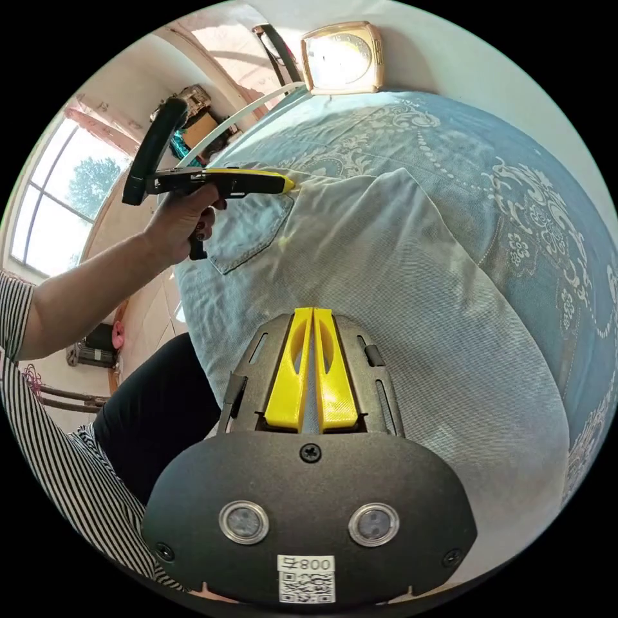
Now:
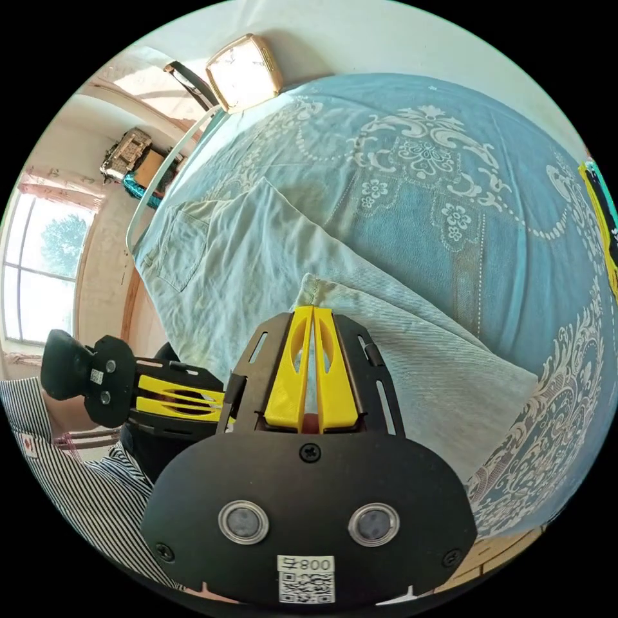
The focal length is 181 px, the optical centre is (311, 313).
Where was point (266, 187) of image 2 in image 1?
[410, 182]
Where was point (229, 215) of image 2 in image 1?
[336, 197]
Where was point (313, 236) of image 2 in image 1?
[478, 279]
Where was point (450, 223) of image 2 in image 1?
[565, 310]
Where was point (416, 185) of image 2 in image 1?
[547, 259]
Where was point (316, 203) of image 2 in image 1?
[462, 232]
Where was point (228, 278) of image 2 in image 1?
[326, 285]
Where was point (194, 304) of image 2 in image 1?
[248, 304]
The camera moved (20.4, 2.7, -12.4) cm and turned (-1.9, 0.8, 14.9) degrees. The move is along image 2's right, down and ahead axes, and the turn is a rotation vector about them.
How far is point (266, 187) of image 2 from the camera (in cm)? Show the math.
In image 1: (410, 182)
Lens distortion: too large to triangulate
Depth ≈ 35.0 cm
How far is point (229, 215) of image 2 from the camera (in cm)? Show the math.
In image 1: (336, 197)
Lens distortion: too large to triangulate
Depth ≈ 41.4 cm
